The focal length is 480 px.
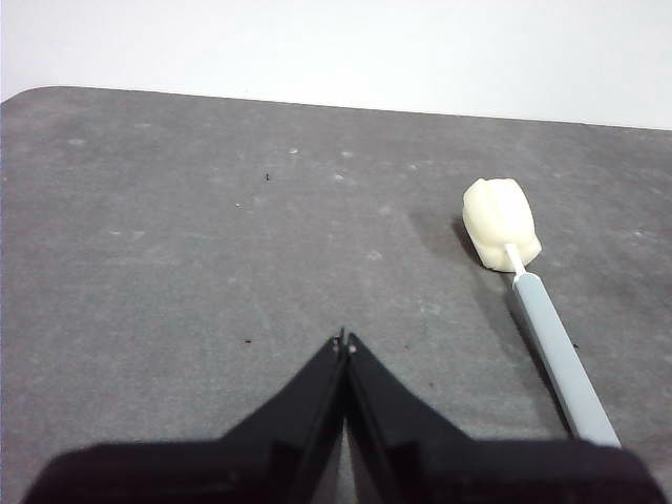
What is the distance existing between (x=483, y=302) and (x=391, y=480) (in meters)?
0.299

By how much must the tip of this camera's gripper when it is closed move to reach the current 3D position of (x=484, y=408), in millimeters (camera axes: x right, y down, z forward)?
(78, 58, 146)

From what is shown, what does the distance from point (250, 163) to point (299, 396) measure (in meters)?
0.454

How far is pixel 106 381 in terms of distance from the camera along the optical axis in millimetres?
258

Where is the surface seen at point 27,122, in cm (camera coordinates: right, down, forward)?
(-36.3, -15.0, 55.0)

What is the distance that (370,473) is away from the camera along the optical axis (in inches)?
3.48

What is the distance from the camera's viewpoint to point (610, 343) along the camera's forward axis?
330 mm

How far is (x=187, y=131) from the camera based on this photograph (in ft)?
1.888

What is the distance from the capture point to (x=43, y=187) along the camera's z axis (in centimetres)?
42.8

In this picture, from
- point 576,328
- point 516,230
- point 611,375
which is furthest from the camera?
point 516,230

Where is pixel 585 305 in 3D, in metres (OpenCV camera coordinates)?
(0.184, 0.040, 0.366)

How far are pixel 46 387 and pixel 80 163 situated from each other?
0.295 meters

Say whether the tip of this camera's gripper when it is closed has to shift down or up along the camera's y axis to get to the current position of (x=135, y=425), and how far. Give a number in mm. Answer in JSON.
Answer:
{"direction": "down", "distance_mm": 56}

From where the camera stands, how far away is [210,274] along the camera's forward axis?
13.66 inches

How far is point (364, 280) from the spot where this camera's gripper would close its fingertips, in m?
0.238

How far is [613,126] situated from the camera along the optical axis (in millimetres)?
783

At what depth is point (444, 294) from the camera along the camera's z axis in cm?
35.7

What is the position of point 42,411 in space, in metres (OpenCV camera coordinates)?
(-0.150, 0.079, 0.239)

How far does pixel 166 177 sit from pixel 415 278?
0.267 m

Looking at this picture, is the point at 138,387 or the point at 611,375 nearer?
the point at 138,387

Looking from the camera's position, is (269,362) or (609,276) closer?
(269,362)

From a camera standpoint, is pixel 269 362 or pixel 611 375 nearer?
pixel 269 362

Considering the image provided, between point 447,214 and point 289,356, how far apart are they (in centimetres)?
24.8

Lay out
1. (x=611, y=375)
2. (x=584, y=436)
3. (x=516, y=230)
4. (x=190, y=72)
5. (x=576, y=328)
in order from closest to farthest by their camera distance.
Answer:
(x=584, y=436)
(x=611, y=375)
(x=576, y=328)
(x=516, y=230)
(x=190, y=72)

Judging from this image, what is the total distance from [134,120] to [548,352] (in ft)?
1.744

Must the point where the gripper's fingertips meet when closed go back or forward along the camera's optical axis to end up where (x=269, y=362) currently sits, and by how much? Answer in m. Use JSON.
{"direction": "forward", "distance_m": 0.158}

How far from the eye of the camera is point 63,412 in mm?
240
